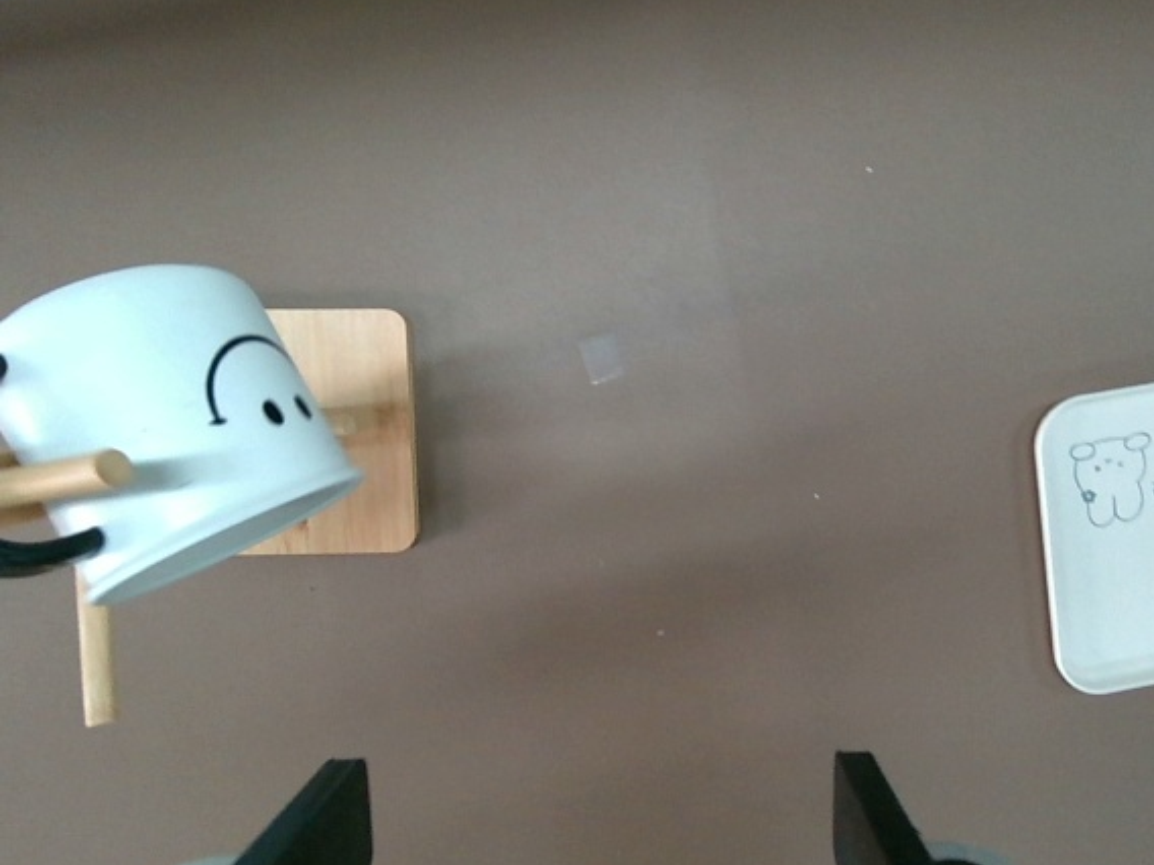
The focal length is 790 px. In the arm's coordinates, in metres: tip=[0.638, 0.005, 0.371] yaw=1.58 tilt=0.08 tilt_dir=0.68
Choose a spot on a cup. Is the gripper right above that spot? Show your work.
Cup: pixel (173, 457)
Where the gripper would land: (615, 486)
Offset right in the picture ≈ -0.128 m
Offset up in the picture ≈ 0.060 m
Picture right, in the arm's axes = (cos(yaw), sin(yaw)) = (cos(1.58), sin(1.58)) = (-0.009, 1.000)
Picture up, in the arm's axes = (-sin(yaw), cos(yaw)) = (-1.000, -0.009)
Move = offset right × picture right + offset up × picture up = -0.128 × (-0.009, 1.000) + 0.060 × (-1.000, -0.009) = (-0.059, -0.129) m
Target = tip + move = (0.638, 0.005) + (-0.059, -0.129) = (0.579, -0.124) m
Length of the move = √((-0.059)² + (-0.129)²) = 0.142 m
Lined up (within 0.02 m)? 0.142 ≥ 0.02, so no
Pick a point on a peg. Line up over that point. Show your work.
Peg: pixel (63, 476)
Where the gripper would land: (615, 486)
Offset right in the picture ≈ -0.134 m
Offset up in the picture ≈ 0.060 m
Picture right, in the arm's axes = (cos(yaw), sin(yaw)) = (cos(1.58), sin(1.58)) = (-0.009, 1.000)
Picture up, in the arm's axes = (-sin(yaw), cos(yaw)) = (-1.000, -0.009)
Move = offset right × picture right + offset up × picture up = -0.134 × (-0.009, 1.000) + 0.060 × (-1.000, -0.009) = (-0.059, -0.135) m
Target = tip + move = (0.638, 0.005) + (-0.059, -0.135) = (0.579, -0.130) m
Length of the move = √((-0.059)² + (-0.135)²) = 0.147 m
Lined up to begin with (within 0.02 m)? 0.147 ≥ 0.02, so no
